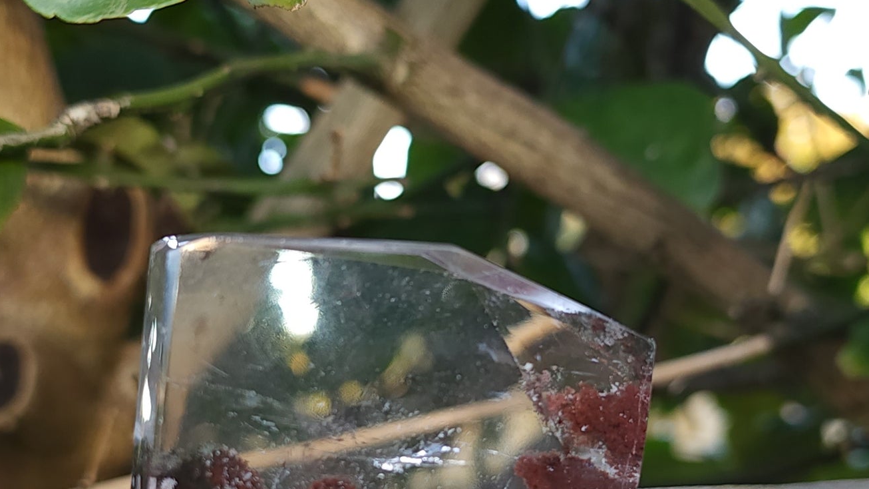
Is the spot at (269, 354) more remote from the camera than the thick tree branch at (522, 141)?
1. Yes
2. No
2
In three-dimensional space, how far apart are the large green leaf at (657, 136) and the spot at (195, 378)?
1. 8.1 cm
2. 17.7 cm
2
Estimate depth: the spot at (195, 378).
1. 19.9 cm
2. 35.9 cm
1
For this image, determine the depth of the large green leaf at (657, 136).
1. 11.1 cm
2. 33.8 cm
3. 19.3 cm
2
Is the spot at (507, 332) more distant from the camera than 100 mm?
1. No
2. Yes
2
